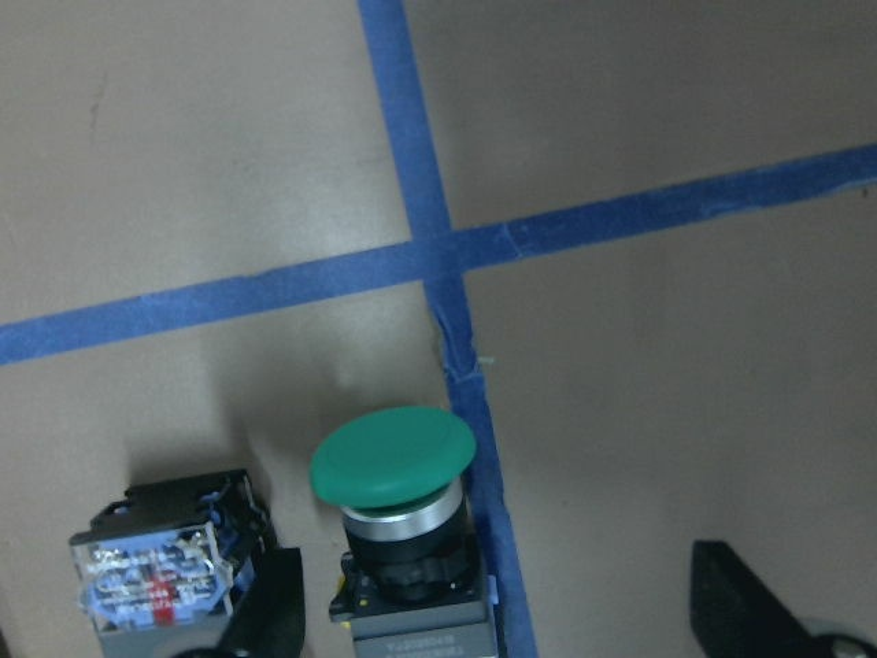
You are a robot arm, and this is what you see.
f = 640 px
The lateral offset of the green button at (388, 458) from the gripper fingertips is 2.4 centimetres to the left.
